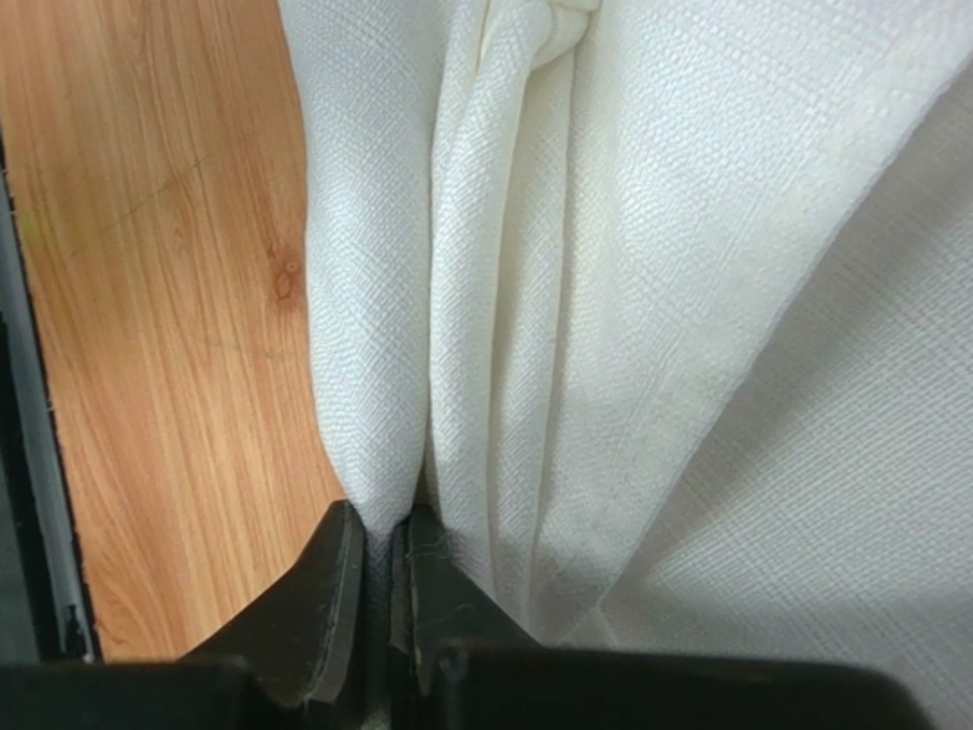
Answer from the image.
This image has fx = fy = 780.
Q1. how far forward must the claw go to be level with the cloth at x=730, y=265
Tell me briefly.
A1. Around 9 millimeters forward.

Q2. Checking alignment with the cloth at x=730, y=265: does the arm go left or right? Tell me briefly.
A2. Right, that's it.

